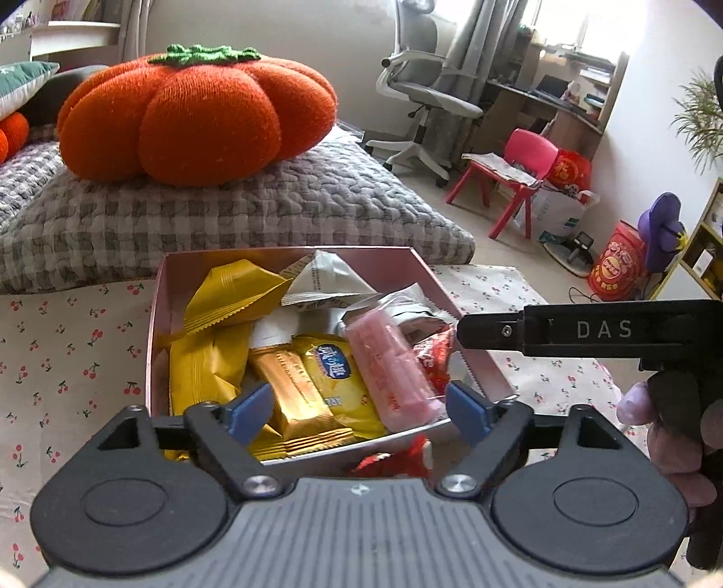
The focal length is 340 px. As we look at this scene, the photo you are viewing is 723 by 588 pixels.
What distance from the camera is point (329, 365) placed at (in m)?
0.240

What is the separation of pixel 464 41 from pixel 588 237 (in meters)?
1.407

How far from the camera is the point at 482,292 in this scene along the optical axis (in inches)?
16.16

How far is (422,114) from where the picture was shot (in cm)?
166.0

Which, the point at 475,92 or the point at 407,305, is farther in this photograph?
the point at 475,92

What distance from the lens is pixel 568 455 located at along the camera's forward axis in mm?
62

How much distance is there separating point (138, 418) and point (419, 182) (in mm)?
1825

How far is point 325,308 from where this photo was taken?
0.305 metres

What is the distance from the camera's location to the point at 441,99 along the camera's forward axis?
138.9 cm

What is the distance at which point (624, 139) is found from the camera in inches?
46.76

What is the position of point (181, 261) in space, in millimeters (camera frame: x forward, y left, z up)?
(266, 156, 41)

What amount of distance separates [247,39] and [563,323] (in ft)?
7.105

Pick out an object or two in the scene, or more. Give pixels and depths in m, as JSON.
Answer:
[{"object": "pink packet", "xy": [389, 362], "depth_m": 0.224}, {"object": "pink box", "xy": [156, 312], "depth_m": 0.211}, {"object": "big orange pumpkin cushion", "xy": [194, 118], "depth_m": 0.235}, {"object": "loose red wrapper", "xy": [393, 462], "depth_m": 0.157}, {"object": "gold bar packet", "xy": [296, 398], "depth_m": 0.194}, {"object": "grey checked quilt", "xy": [226, 213], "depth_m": 0.313}]

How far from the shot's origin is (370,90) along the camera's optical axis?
1892 millimetres

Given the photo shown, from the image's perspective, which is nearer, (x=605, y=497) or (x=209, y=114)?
(x=605, y=497)

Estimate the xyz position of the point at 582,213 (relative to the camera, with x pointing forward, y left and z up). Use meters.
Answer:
(1.369, -1.121, 0.473)

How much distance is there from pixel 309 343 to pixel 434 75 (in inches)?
81.70

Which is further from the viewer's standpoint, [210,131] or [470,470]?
[210,131]
